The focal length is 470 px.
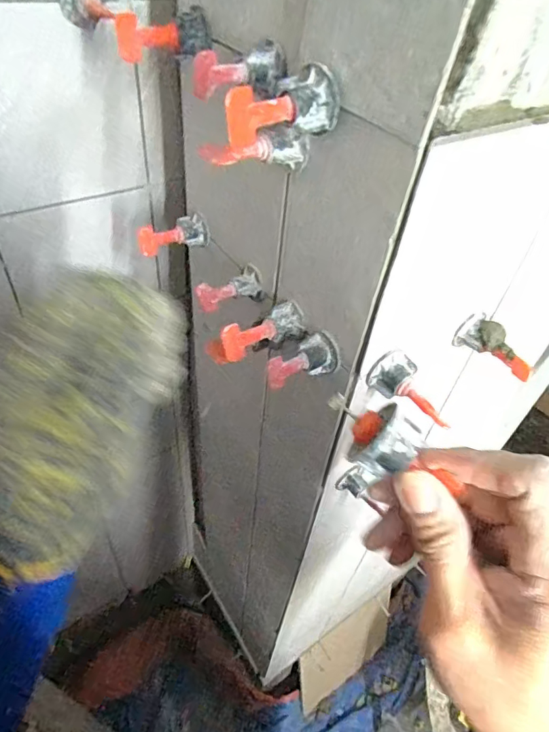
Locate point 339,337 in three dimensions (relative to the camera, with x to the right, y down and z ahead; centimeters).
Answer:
(4.3, -1.9, 31.1)

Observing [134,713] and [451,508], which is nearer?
[451,508]

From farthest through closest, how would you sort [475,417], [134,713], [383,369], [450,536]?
[134,713] > [475,417] > [383,369] > [450,536]

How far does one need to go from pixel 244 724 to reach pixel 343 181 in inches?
52.50

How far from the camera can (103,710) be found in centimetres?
108.4

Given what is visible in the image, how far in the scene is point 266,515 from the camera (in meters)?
1.17

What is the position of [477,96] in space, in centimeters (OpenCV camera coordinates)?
(9.5, -12.6, 21.9)

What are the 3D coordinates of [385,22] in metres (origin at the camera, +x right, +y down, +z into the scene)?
(0.048, -0.147, 0.201)

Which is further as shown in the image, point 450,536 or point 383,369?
point 383,369

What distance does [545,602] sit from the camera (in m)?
0.17

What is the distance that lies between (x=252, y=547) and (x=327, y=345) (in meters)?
0.96

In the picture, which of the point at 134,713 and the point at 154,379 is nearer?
the point at 154,379

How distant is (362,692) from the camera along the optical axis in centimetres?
123.0

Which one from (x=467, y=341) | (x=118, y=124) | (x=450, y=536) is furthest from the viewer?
(x=118, y=124)

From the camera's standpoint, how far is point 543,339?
1.702 ft

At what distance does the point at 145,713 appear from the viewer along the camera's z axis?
1129 millimetres

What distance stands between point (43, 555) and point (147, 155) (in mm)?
370

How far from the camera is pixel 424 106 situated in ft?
0.65

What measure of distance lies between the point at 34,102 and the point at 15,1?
0.06 m

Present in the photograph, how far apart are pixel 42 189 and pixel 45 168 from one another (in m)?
0.02

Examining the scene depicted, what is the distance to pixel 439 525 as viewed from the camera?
196mm

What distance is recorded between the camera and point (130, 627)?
45.00 inches

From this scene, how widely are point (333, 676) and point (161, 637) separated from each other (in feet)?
1.56
